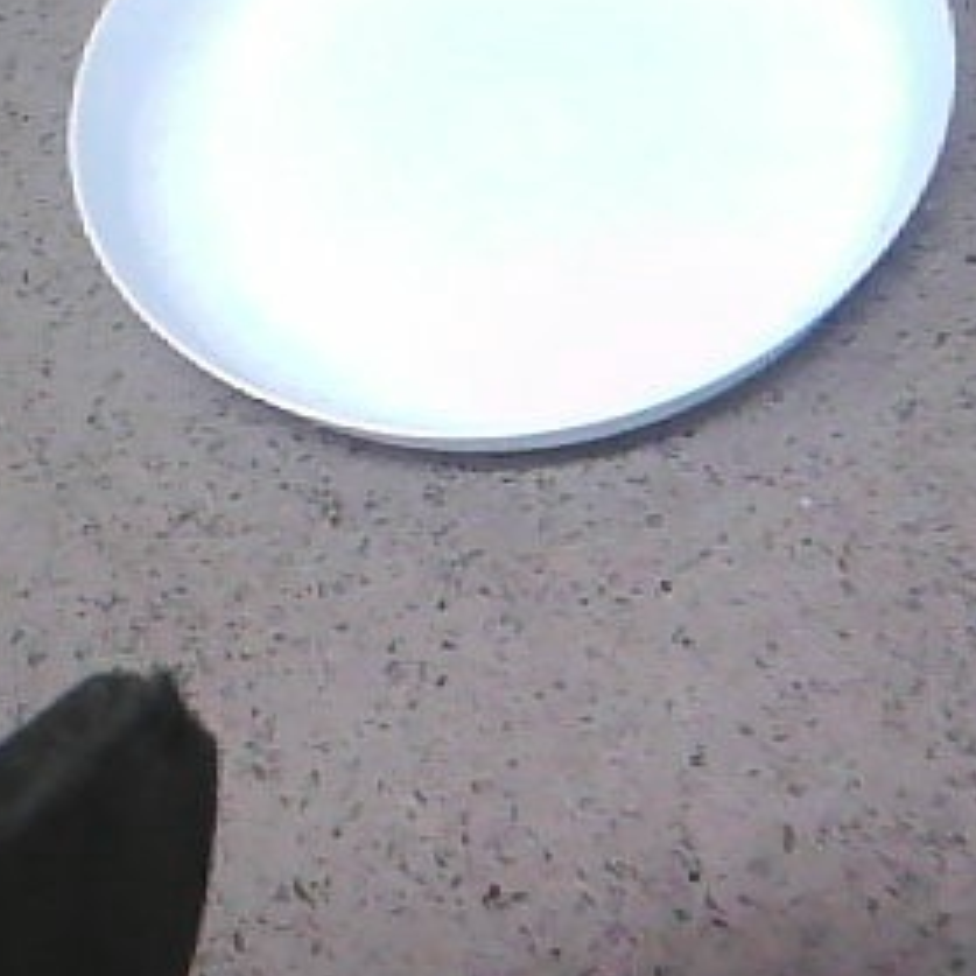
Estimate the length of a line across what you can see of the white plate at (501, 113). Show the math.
Real size ≈ 18.4 cm
Opposite edges: (75, 108), (949, 108)
Size in pixels = 949 − 75 = 874 px
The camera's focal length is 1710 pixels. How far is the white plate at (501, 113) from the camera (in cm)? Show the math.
Distance = focal length × real size / size in pixels = 1710 × 18.4 / 874 = 36.0 cm
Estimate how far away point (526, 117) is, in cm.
38.0
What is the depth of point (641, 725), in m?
0.299
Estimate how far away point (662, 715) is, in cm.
29.9
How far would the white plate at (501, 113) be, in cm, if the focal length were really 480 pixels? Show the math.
Distance = focal length × real size / size in pixels = 480 × 18.4 / 874 = 10.1 cm
